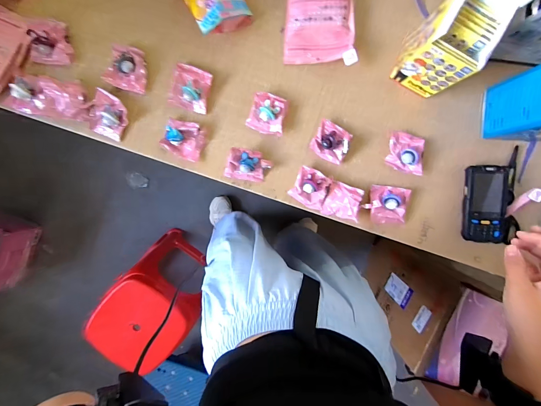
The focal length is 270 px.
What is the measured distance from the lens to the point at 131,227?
4.311 ft

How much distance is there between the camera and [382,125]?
1.794 feet

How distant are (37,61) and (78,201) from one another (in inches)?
34.95

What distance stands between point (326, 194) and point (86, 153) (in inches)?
44.53

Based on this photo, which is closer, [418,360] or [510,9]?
[510,9]

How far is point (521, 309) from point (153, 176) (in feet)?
4.21

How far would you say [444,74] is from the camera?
45.4 centimetres

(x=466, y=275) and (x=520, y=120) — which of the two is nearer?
(x=520, y=120)

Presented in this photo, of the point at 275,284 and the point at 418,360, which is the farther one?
the point at 418,360

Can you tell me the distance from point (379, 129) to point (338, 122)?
8.4 cm

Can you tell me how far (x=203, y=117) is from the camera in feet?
1.75

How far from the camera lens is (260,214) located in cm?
127.1

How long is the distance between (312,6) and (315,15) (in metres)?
0.02

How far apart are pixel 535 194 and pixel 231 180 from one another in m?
0.59

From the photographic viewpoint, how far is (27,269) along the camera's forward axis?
1.26 m

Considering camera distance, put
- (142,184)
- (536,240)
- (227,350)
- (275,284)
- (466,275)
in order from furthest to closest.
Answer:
1. (142,184)
2. (466,275)
3. (275,284)
4. (227,350)
5. (536,240)

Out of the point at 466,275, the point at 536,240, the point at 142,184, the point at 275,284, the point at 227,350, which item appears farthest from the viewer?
the point at 142,184

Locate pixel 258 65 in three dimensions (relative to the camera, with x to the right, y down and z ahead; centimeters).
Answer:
(-2.5, -27.1, 53.6)

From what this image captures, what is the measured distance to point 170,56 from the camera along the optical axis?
1.729ft

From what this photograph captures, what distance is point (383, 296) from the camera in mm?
1052

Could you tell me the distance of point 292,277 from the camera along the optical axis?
47.1cm

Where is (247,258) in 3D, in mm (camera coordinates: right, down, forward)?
(-44, 107, 524)

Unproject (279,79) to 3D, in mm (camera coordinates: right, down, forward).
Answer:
(17, -246, 540)
